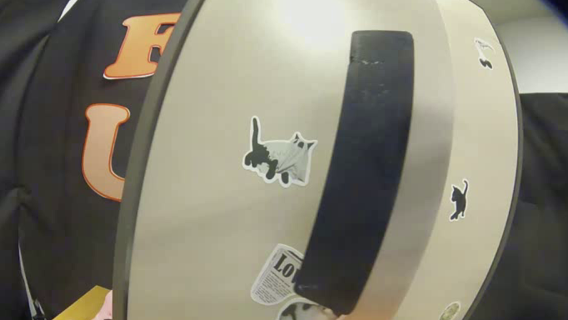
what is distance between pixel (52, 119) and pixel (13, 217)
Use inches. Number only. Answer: 14.9
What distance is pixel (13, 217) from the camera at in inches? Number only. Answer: 18.8
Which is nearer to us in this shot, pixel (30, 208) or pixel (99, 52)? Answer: pixel (30, 208)
